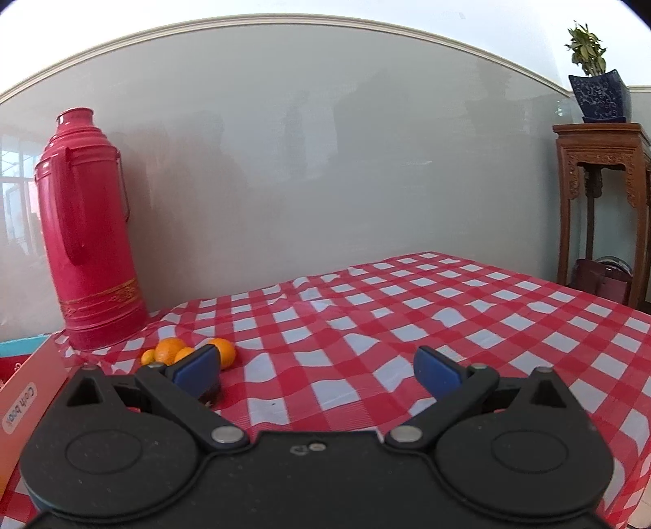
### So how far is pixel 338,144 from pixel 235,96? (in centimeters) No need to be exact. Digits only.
22

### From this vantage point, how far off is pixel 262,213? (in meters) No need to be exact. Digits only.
0.53

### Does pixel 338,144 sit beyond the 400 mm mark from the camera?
Yes.

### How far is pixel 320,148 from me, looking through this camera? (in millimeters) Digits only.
534

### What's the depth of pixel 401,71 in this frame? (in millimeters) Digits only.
544

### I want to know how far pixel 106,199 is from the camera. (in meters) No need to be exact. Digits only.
0.34

